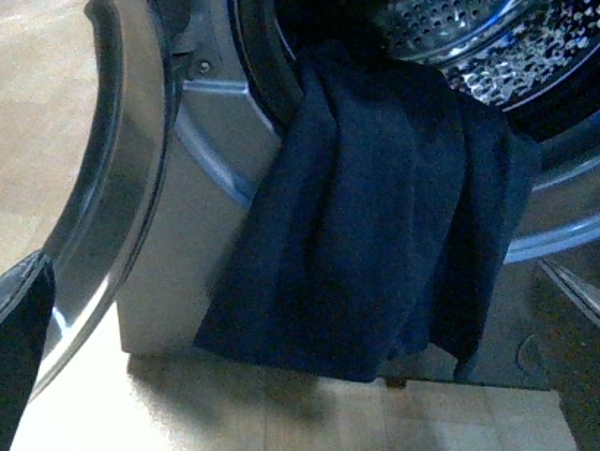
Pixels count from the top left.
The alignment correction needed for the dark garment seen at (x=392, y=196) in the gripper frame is 12.0 cm to the right and 18.7 cm down.
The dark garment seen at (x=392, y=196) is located 38.5 cm from the end effector's fingertips.
